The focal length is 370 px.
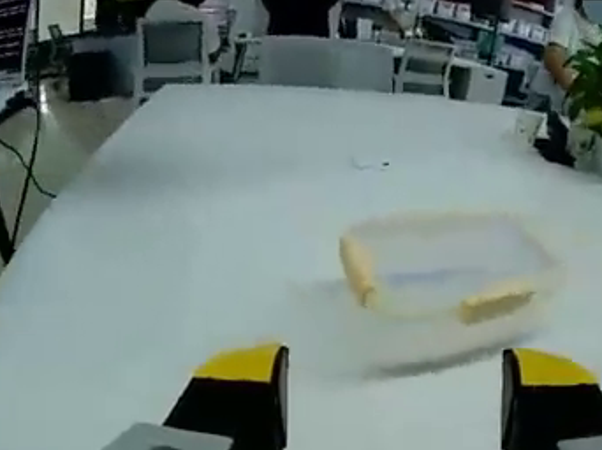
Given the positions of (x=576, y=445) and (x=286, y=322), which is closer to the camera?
(x=576, y=445)

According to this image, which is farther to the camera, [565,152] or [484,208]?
[565,152]

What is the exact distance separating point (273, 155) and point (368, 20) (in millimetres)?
5355

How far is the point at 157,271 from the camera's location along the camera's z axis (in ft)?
1.136

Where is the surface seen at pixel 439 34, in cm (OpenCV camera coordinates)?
(178.1, -259.4, 431.2)

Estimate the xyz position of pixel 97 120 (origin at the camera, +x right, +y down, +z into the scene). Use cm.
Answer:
(-209.3, -92.5, 321.9)

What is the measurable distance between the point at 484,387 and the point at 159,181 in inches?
18.22

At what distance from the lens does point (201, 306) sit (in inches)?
12.33

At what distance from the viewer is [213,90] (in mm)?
995

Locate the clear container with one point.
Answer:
(447, 285)

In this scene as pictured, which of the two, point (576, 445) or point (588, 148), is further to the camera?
point (588, 148)

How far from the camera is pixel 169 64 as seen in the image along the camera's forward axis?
2.049 meters

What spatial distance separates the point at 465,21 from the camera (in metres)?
4.407

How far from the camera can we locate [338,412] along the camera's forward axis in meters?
0.231

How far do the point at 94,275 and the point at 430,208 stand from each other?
0.418 metres

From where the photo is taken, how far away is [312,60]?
1095mm

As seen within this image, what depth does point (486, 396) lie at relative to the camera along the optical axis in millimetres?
232

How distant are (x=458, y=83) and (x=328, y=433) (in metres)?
3.514
